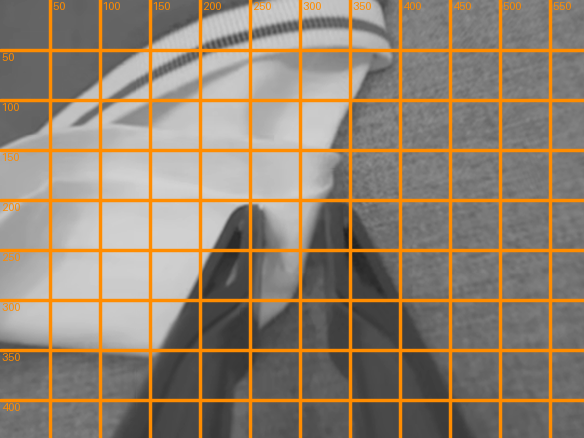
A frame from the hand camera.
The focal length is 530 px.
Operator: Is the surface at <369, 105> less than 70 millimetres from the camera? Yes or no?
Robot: no
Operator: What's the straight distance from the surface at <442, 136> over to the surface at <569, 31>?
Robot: 34 millimetres
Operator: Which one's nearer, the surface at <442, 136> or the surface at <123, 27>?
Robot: the surface at <442, 136>
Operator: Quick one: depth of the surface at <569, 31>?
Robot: 104 millimetres
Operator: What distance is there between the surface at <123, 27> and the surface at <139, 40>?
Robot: 13 millimetres
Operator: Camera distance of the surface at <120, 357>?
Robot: 105 millimetres
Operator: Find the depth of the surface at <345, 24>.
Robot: 105 millimetres
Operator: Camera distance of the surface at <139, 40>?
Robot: 114 millimetres
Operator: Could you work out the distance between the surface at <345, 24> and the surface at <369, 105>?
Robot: 17 millimetres
